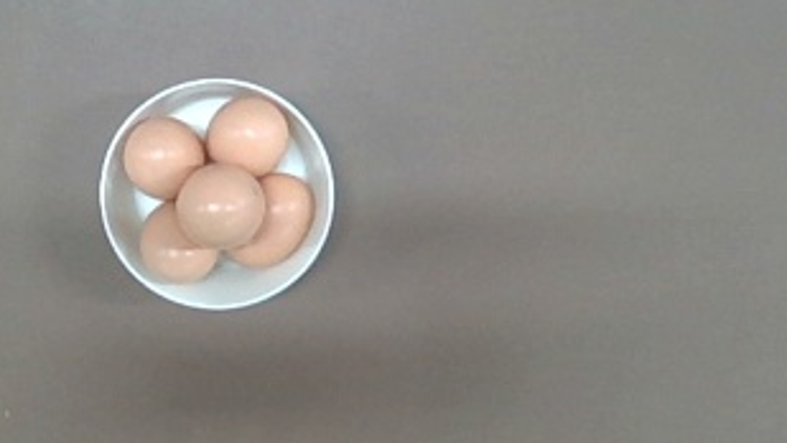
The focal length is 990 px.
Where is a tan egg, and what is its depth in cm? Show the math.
Position in the image: (250, 126)
Opposite edges: (213, 121), (286, 145)
Apparent size = √((286 - 213)² + (145 - 121)²) = 77 px
Physical size ≈ 3.9 cm
Depth = focal length · physical size / apparent size = 990 · 3.9 / 77 = 50.1 cm
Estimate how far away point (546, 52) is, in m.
0.535
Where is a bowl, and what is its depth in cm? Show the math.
Position in the image: (233, 288)
Opposite edges: (100, 194), (332, 194)
Apparent size = 332 - 100 = 232 px
Physical size ≈ 12.0 cm
Depth = focal length · physical size / apparent size = 990 · 12.0 / 232 = 51.2 cm
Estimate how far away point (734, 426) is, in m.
0.572
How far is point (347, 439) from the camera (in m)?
0.575
